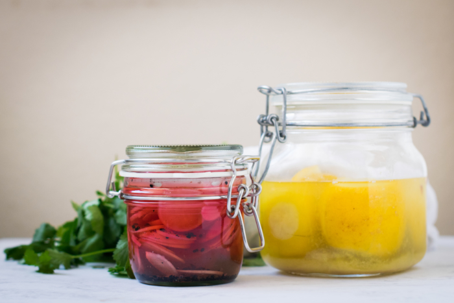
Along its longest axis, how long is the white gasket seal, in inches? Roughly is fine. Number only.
3
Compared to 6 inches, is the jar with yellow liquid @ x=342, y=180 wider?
no
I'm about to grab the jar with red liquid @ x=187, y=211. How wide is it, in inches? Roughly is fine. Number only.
4
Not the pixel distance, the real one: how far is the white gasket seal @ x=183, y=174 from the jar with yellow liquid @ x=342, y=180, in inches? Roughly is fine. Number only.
4
